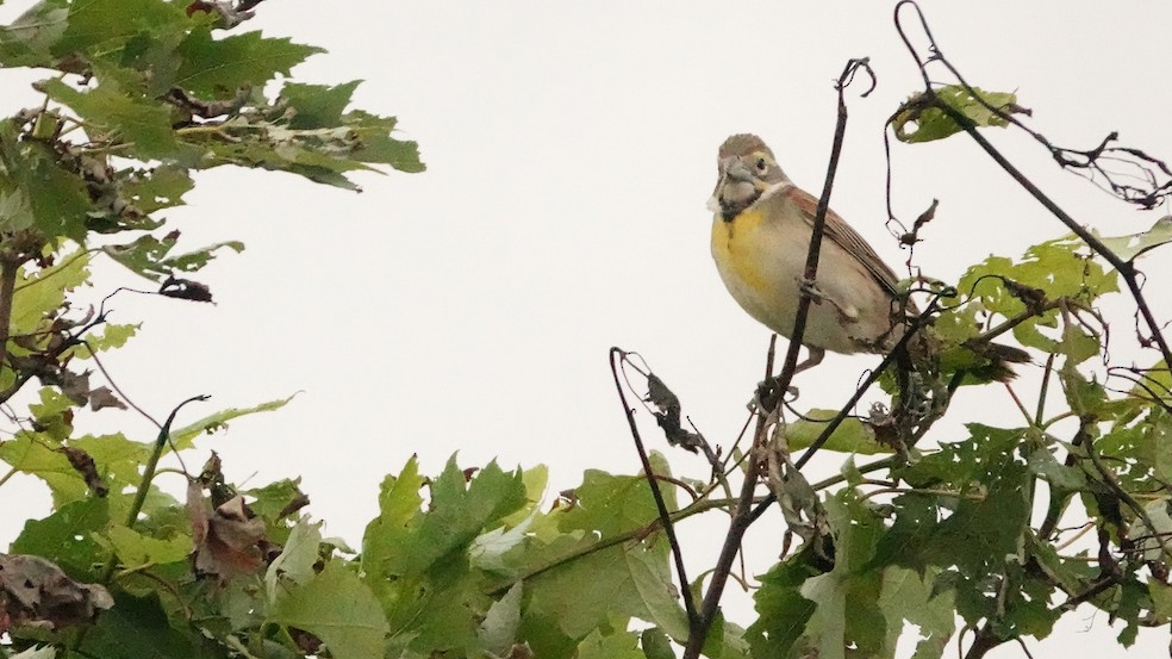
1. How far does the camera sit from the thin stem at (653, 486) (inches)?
31.6
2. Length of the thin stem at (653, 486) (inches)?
4.0
